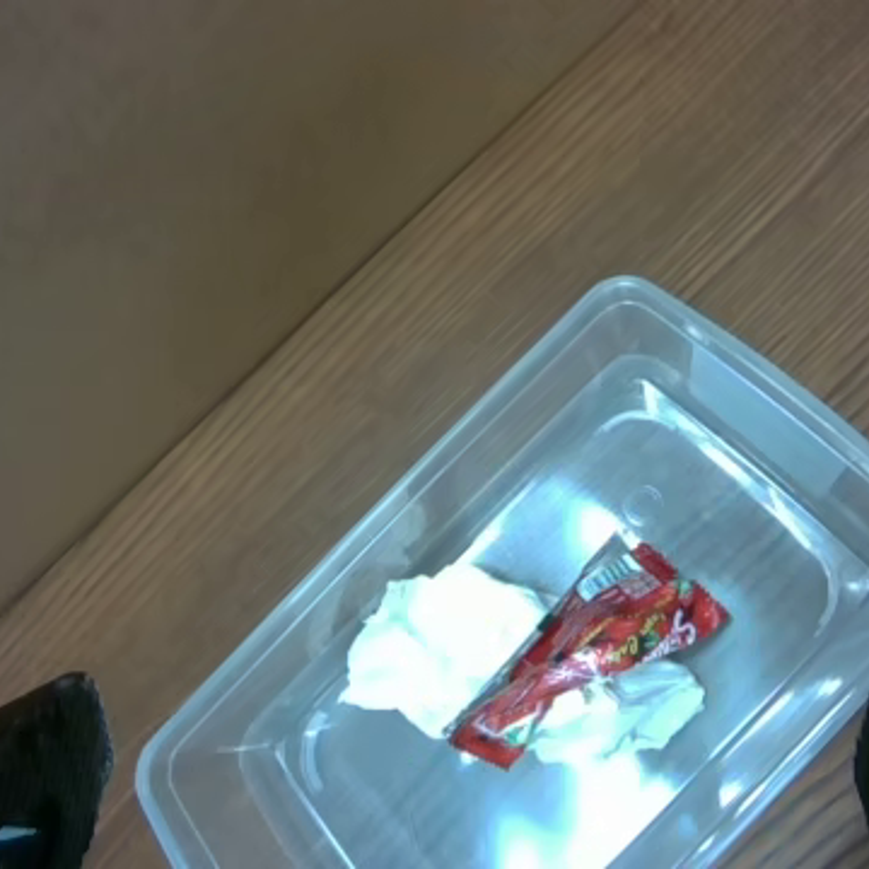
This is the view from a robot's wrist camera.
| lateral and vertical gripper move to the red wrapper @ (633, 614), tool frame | right by 0.070 m, then down by 0.156 m |
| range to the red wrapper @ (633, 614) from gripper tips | 0.281 m |
